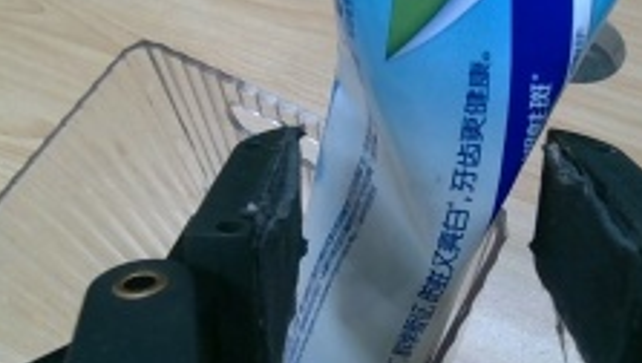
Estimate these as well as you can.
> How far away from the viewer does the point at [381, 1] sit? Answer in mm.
It's 81 mm away.
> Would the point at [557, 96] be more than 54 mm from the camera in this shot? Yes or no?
yes
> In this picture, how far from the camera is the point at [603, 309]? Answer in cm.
The depth is 7.8 cm.
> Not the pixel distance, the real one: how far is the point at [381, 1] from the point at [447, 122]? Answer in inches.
Looks like 0.7 in.
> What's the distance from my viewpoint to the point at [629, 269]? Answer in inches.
Estimated at 2.8 in.
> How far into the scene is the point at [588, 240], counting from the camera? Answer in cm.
Estimated at 8.2 cm.
